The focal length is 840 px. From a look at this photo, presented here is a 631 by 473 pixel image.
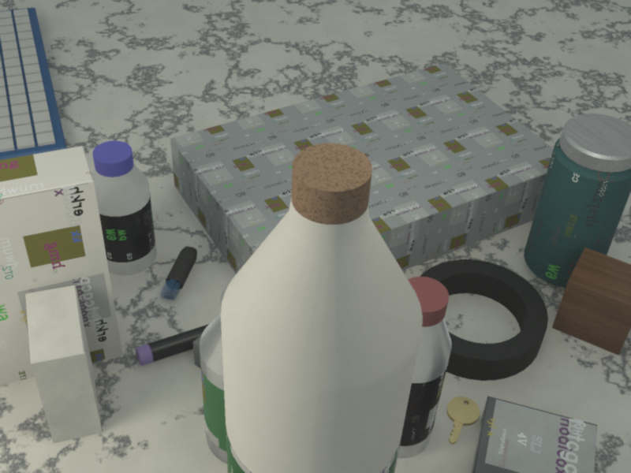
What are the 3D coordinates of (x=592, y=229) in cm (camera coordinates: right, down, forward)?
(21.9, -0.5, 66.5)

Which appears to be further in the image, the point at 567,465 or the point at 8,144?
the point at 8,144

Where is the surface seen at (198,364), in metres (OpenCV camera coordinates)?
(-0.088, 0.097, 0.633)

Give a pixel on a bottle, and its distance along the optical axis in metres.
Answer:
(319, 332), 0.328 metres

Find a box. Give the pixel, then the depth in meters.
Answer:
(62, 363), 0.530 meters

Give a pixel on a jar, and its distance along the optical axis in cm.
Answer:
(580, 195), 64.6 cm

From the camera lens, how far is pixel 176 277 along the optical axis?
2.254 ft

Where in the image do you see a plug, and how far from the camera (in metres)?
(179,273), 0.691 metres

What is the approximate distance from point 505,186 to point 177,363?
31.6 cm

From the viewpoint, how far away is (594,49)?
40.49 inches

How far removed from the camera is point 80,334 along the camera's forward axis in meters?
0.540

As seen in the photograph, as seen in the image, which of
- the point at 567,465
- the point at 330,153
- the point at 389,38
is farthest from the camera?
the point at 389,38

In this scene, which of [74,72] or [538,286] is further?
[74,72]

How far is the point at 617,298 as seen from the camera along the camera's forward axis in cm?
63.4

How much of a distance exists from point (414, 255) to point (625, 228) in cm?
21.4

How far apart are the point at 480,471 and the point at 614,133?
28.0cm

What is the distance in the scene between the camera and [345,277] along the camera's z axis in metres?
0.324

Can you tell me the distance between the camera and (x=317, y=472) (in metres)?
0.374

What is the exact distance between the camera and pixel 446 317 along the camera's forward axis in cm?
68.5

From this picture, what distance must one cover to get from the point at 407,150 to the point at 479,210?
0.284ft

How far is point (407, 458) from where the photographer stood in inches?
22.97
